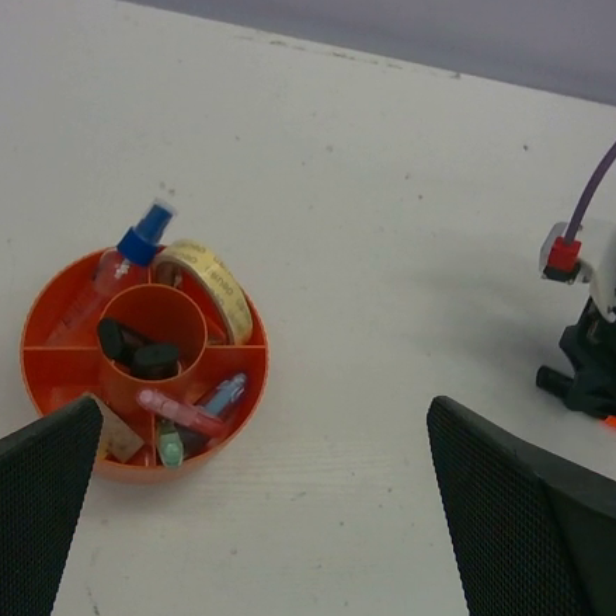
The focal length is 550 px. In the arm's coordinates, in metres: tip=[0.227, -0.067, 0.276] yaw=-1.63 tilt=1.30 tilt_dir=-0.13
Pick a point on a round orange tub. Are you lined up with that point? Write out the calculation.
Round orange tub: at (42, 300)
Spot straight below the gripper: (173, 538)
Error right in the picture ≈ -0.097 m
Error up in the picture ≈ 0.125 m
Picture right, in the arm's axes = (cos(yaw), sin(yaw)) = (cos(-1.63), sin(-1.63)) = (-0.059, -0.998)
Picture up, in the arm's axes = (-sin(yaw), cos(yaw)) = (0.998, -0.059)
Move = error right · picture right + error up · picture up = -0.097 · (-0.059, -0.998) + 0.125 · (0.998, -0.059) = (0.130, 0.089) m
New position = tip + move = (0.227, -0.067) + (0.130, 0.089) = (0.357, 0.022) m
Distance to move = √(0.130² + 0.089²) = 0.158 m
Lined up (within 0.02 m)? 0.158 ≥ 0.02, so no
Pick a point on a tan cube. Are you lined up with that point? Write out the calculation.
Tan cube: at (121, 439)
Spot straight below the gripper: (173, 538)
Error right in the picture ≈ -0.041 m
Error up in the picture ≈ 0.056 m
Picture right, in the arm's axes = (cos(yaw), sin(yaw)) = (cos(-1.63), sin(-1.63)) = (-0.059, -0.998)
Picture up, in the arm's axes = (-sin(yaw), cos(yaw)) = (0.998, -0.059)
Move = error right · picture right + error up · picture up = -0.041 · (-0.059, -0.998) + 0.056 · (0.998, -0.059) = (0.058, 0.038) m
New position = tip + move = (0.227, -0.067) + (0.058, 0.038) = (0.285, -0.029) m
Distance to move = √(0.058² + 0.038²) = 0.069 m
Lined up (within 0.02 m)? 0.069 ≥ 0.02, so no
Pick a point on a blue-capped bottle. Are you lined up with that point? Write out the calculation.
Blue-capped bottle: at (142, 243)
Spot straight below the gripper: (173, 538)
Error right in the picture ≈ -0.041 m
Error up in the picture ≈ 0.157 m
Picture right, in the arm's axes = (cos(yaw), sin(yaw)) = (cos(-1.63), sin(-1.63)) = (-0.059, -0.998)
Picture up, in the arm's axes = (-sin(yaw), cos(yaw)) = (0.998, -0.059)
Move = error right · picture right + error up · picture up = -0.041 · (-0.059, -0.998) + 0.157 · (0.998, -0.059) = (0.159, 0.032) m
New position = tip + move = (0.227, -0.067) + (0.159, 0.032) = (0.386, -0.035) m
Distance to move = √(0.159² + 0.032²) = 0.162 m
Lined up (within 0.02 m)? 0.162 ≥ 0.02, so no
